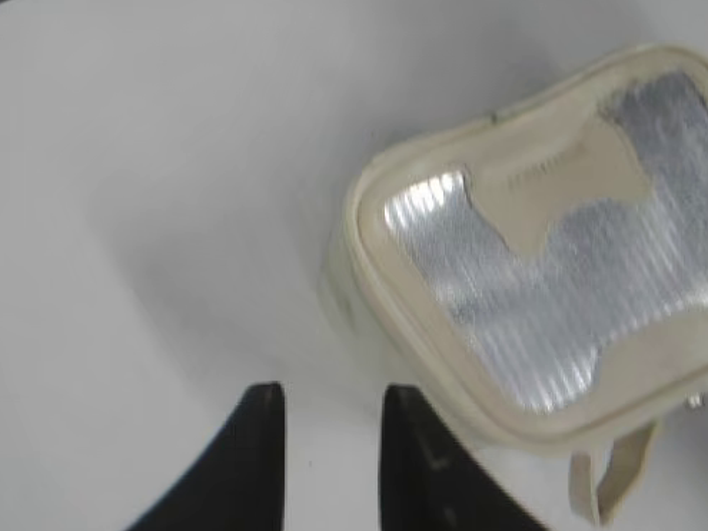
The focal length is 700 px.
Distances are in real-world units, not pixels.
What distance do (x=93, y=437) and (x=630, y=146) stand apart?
0.300 m

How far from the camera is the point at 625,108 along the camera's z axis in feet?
1.012

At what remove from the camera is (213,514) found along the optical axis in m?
0.079

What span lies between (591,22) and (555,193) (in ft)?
0.811

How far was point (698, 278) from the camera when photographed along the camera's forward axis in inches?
11.51

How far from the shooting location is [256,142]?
0.432 metres

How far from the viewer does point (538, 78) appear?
18.45 inches

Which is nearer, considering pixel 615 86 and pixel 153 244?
pixel 615 86

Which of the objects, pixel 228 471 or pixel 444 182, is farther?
pixel 444 182

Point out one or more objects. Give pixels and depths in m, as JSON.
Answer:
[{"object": "bag", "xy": [559, 236], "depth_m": 0.290}]

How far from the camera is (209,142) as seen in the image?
42.9 centimetres

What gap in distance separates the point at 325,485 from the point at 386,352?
106mm

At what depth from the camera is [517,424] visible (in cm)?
26.8

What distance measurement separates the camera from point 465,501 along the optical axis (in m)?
0.083

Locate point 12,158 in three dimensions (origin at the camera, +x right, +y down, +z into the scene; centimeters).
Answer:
(-20.5, -6.4, 41.3)

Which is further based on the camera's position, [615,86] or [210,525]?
[615,86]

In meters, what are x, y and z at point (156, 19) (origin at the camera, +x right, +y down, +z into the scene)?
(-0.129, -0.160, 0.450)
